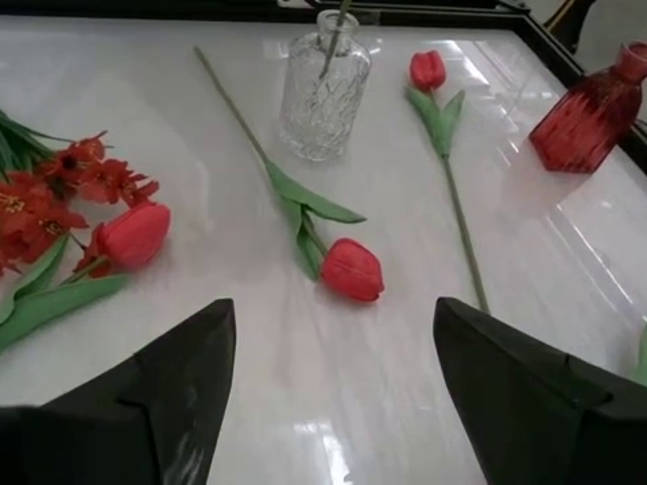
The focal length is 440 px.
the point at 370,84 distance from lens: 46.0 centimeters
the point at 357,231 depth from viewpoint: 34.0 centimeters
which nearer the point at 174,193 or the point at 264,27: the point at 174,193
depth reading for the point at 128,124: 35.8 centimeters
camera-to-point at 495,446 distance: 8.2 centimeters
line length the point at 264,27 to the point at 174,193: 26.7 centimeters
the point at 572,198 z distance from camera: 41.3 centimeters
